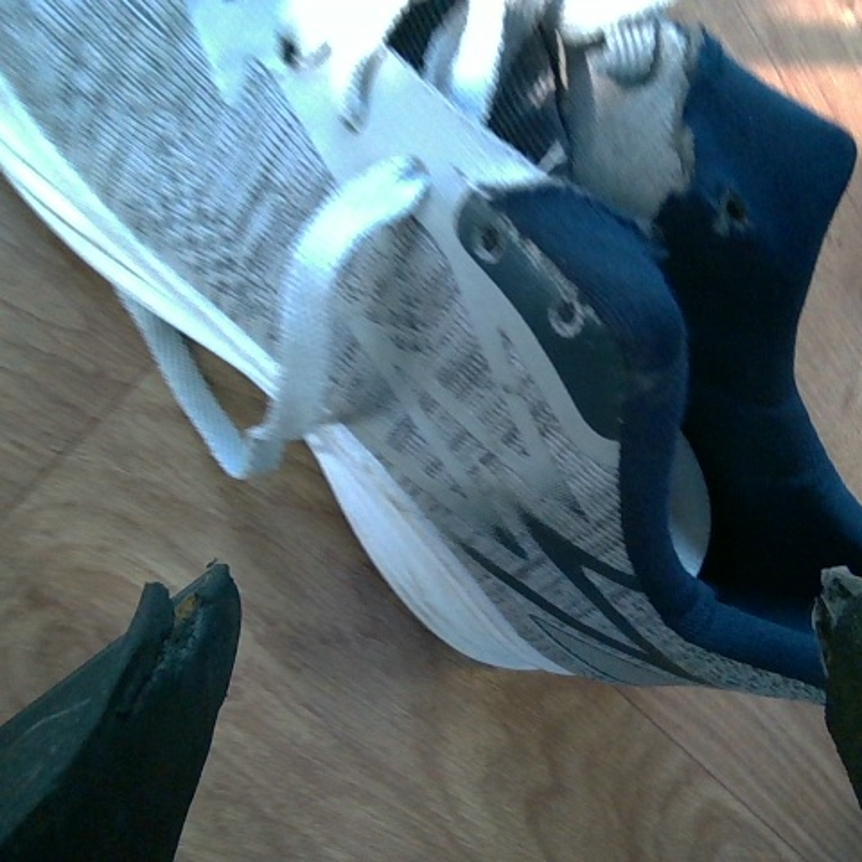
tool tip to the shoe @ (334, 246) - 5.3 cm.
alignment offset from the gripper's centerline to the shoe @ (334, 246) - 2.4 cm to the left / 4.6 cm up.
